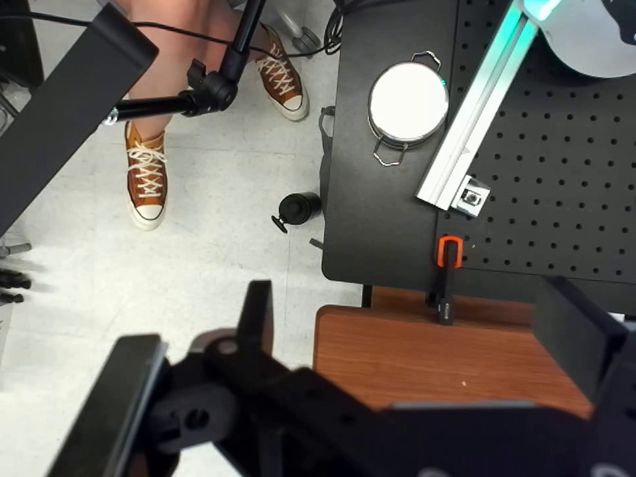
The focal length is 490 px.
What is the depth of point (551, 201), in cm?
59.0
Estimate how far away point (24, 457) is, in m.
1.720
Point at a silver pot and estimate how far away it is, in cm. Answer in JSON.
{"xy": [409, 95], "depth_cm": 52.1}
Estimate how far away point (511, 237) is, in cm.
60.2
